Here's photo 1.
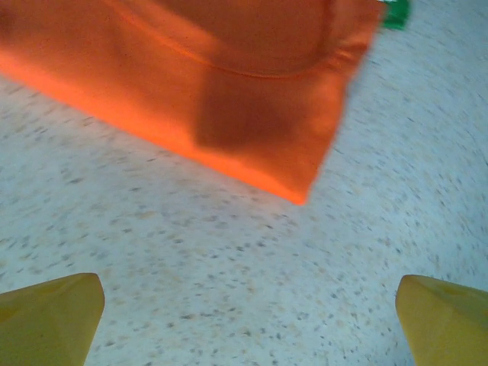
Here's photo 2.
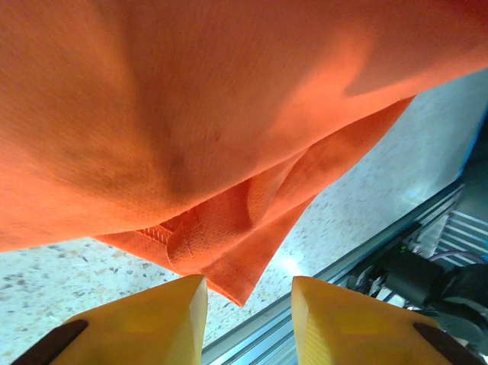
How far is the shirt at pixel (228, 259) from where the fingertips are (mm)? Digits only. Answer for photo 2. 83
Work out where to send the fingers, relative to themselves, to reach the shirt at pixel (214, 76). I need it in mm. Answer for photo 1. left: 19 / up: 52 / forward: 97
